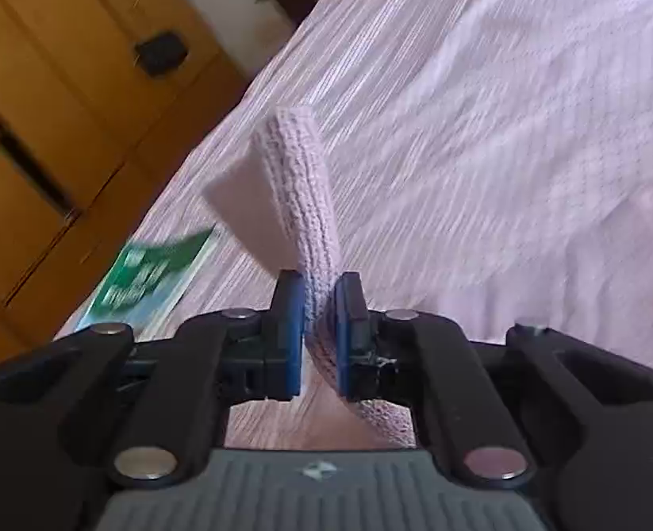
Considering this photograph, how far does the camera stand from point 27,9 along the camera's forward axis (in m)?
1.928

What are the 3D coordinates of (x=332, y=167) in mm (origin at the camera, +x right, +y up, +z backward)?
(7, 107, -639)

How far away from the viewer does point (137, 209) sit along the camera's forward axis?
7.310ft

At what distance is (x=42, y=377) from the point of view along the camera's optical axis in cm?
8.4

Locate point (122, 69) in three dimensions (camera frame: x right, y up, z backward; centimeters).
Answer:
(-84.7, 78.3, -224.8)

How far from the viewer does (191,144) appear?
8.084 ft

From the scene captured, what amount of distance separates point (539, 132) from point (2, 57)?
6.752 ft

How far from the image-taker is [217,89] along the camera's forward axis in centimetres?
261.4

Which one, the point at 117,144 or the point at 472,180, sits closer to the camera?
the point at 472,180

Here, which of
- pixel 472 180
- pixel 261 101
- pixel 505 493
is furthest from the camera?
pixel 261 101

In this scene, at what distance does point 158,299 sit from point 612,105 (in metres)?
0.509

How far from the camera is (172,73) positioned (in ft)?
7.993

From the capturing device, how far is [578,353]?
3.42 inches

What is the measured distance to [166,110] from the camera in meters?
2.388

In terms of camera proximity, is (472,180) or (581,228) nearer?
(581,228)

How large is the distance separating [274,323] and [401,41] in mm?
789

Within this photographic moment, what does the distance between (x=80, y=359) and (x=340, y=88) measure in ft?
2.544

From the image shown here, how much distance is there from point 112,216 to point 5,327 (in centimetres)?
59.6

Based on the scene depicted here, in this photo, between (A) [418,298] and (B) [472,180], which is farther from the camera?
(B) [472,180]

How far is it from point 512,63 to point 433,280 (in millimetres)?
268

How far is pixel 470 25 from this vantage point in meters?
0.658

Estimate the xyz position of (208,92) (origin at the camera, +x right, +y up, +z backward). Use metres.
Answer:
(-0.539, 0.773, -2.571)

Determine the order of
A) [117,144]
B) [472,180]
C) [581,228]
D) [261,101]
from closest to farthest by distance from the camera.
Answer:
[581,228] < [472,180] < [261,101] < [117,144]
